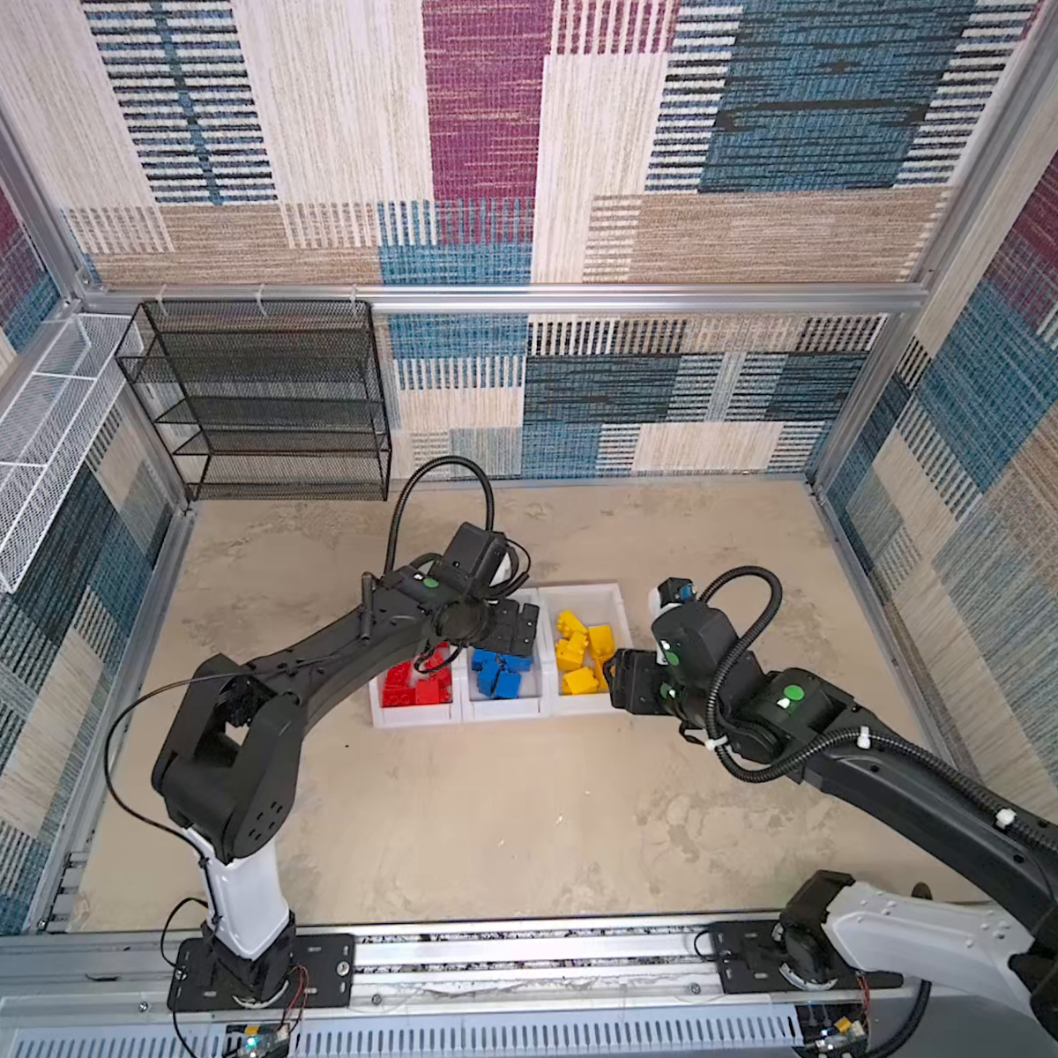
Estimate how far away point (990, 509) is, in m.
0.862
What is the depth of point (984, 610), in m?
0.879
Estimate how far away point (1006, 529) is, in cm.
83.8
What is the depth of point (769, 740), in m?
0.542
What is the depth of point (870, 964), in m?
0.614
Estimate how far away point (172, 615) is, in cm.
107.4
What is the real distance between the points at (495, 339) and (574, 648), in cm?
48.9
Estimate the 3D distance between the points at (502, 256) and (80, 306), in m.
0.592
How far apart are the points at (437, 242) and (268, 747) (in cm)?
72.2
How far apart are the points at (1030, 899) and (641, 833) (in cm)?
45.6
